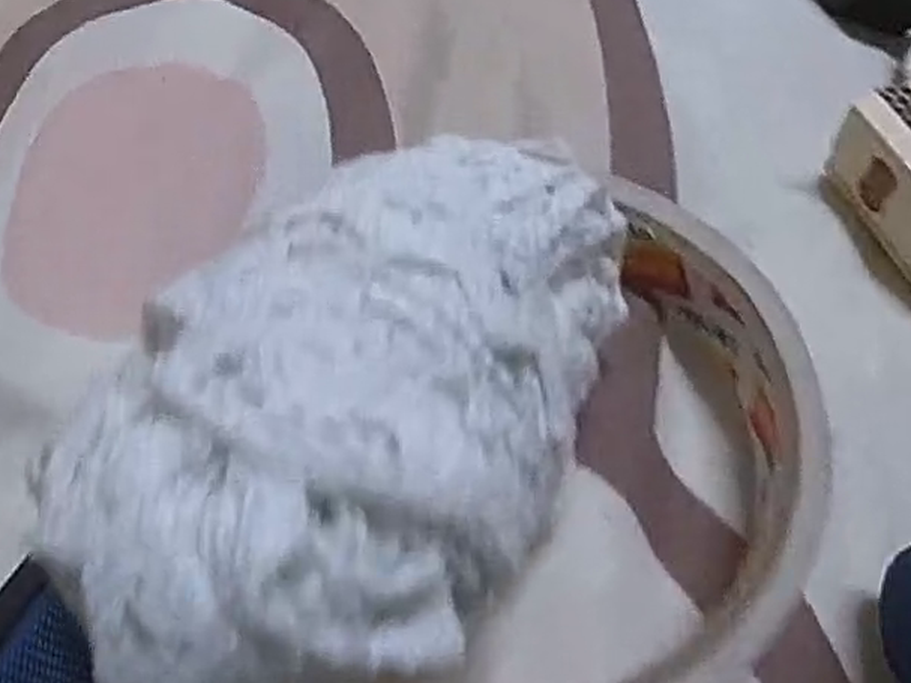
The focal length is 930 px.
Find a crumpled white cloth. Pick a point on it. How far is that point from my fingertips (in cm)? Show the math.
Where the fingertips would meet: pixel (485, 527), depth: about 13.1 cm
Crumpled white cloth: pixel (347, 446), depth: about 7.8 cm
Forward = object depth - fingertip depth = 7.8 - 13.1 = -5.3 cm
Right of the fingertips: about -1.2 cm
Down from the fingertips: about -2.1 cm
Total distance = sqrt(forward^2 + right^2 + down^2) = sqrt((-5.3)^2 + (-1.2)^2 + (-2.1)^2) = 5.8 cm
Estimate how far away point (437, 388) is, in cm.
8.5
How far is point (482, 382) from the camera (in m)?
0.088
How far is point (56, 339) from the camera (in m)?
0.124
